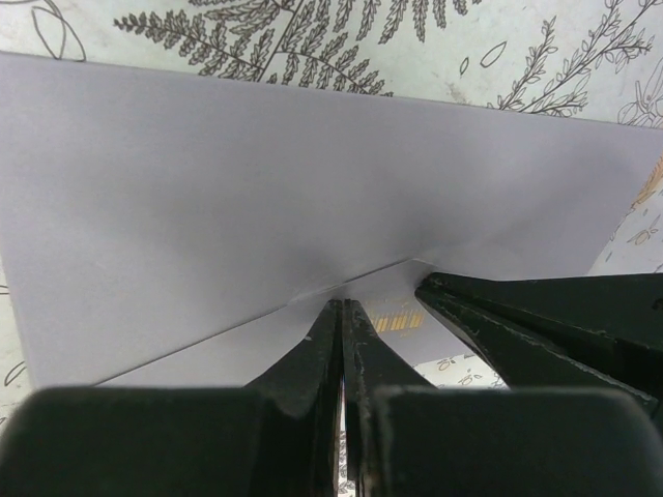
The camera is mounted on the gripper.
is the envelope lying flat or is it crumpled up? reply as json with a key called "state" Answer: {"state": "flat"}
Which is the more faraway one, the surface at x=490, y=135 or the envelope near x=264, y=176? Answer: The surface at x=490, y=135.
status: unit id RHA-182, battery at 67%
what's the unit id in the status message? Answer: the unit id is RHA-182.
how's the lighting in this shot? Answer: soft and a bit dim, with faint shadows
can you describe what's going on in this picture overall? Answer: a pale greyish-lavender envelope is lying on a light surface printed with line drawings of ferns and leaves. black gripper fingers reach in from the bottom and right, over the envelope. there's a small row of orange marks on the paper near the fingertips.
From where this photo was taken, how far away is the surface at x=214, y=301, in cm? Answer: 13.0 cm.
